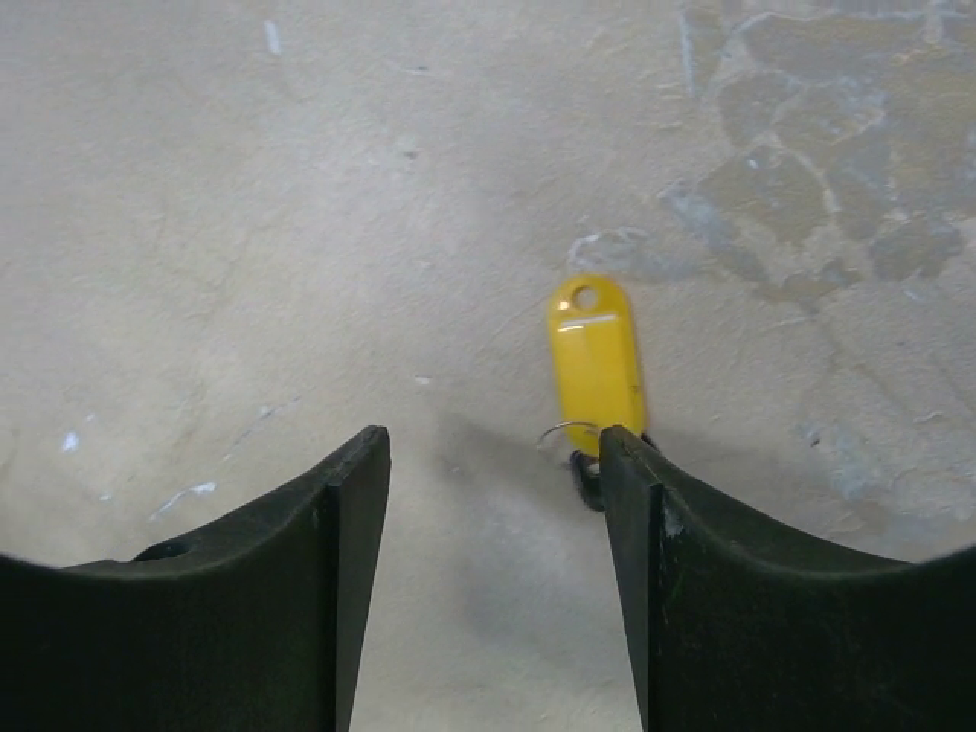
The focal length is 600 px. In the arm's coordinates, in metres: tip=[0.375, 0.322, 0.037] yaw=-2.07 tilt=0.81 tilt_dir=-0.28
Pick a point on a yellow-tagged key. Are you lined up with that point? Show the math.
Yellow-tagged key: pixel (590, 324)
Spot straight below the gripper: (511, 421)
Error right in the picture: about 0.022 m
Error up in the picture: about 0.028 m
Picture right, in the arm's axes = (cos(yaw), sin(yaw)) = (cos(-2.07), sin(-2.07)) = (-0.479, -0.878)
Picture up, in the arm's axes = (-sin(yaw), cos(yaw)) = (0.878, -0.479)
Move = error right * picture right + error up * picture up = 0.022 * (-0.479, -0.878) + 0.028 * (0.878, -0.479) = (0.014, -0.033) m
Target = tip + move = (0.375, 0.322) + (0.014, -0.033) = (0.389, 0.289) m
Distance to move = sqrt(0.014^2 + (-0.033)^2) = 0.036 m
Lined up (within 0.02 m)? 0.036 >= 0.02, so no
